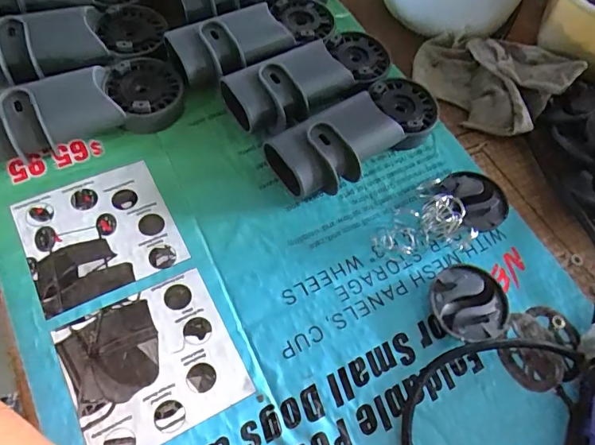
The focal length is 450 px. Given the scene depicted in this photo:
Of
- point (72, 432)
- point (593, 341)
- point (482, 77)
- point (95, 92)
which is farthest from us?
point (482, 77)

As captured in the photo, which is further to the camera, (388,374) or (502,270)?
(502,270)

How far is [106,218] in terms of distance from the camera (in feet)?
1.139

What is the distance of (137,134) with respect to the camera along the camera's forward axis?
386mm

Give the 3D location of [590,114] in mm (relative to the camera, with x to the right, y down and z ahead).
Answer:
(266, -99, 408)

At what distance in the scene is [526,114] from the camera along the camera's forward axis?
410 millimetres

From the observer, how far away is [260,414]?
29.5cm

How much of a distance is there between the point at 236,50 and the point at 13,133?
19.2 centimetres

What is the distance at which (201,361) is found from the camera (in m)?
0.305

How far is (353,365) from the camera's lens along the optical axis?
0.313m

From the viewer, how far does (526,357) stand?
32.5cm

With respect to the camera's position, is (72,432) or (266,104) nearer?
(72,432)

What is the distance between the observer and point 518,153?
16.29 inches

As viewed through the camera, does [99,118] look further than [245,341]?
Yes

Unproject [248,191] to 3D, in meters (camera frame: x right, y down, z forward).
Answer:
(-0.040, -0.025, 0.370)

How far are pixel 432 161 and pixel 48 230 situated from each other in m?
0.320

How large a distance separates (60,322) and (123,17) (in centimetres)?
28.8

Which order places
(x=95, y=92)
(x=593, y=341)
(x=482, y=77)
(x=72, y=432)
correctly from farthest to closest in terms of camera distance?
(x=482, y=77) → (x=95, y=92) → (x=593, y=341) → (x=72, y=432)

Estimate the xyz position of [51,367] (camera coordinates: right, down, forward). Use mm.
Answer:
(-162, 95, 295)

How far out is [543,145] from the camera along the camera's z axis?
410mm

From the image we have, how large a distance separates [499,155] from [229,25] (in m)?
0.280

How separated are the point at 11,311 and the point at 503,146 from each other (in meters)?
0.423

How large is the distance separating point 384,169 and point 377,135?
0.106 ft
